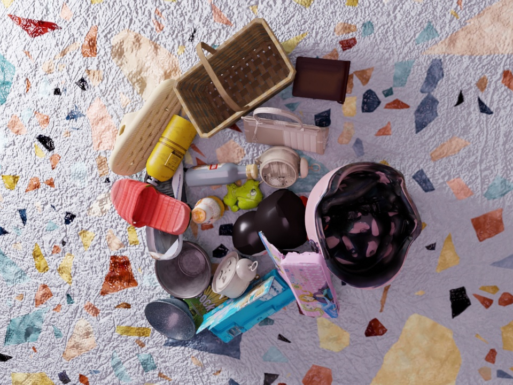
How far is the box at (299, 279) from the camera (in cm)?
101.2
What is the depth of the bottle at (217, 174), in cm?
113.2
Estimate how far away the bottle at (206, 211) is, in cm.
113.8
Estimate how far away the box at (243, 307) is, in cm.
114.0
